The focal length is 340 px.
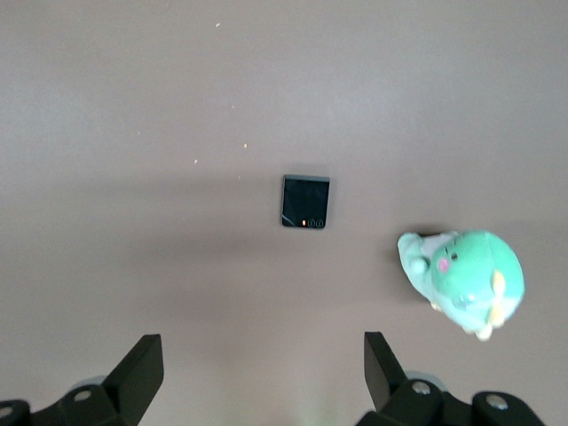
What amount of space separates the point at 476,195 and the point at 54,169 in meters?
0.679

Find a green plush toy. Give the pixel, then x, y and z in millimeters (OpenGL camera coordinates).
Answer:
(466, 280), at (213, -78, -404)

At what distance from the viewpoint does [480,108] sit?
1.696 ft

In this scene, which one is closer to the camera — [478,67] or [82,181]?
[478,67]

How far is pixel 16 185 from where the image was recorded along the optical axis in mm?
556

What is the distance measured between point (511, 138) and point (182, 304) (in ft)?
1.970

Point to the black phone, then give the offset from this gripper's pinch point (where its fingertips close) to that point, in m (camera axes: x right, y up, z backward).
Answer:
(304, 201), offset (0.040, 0.080, -0.383)

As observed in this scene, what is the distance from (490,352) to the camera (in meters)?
0.608

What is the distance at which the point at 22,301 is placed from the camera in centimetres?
60.2

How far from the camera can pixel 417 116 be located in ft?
1.710

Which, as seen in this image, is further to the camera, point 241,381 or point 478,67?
point 241,381

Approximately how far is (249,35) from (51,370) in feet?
2.248

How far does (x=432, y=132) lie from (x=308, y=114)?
0.634ft

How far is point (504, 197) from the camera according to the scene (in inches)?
21.49

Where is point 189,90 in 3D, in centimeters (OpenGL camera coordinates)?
(-14.7, 18.7, -51.9)

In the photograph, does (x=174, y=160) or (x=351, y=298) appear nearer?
(x=174, y=160)

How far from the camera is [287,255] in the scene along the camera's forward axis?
1.884 ft

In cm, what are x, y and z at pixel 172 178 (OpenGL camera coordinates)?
(-18.2, 5.7, -54.9)

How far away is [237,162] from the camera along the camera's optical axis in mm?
542
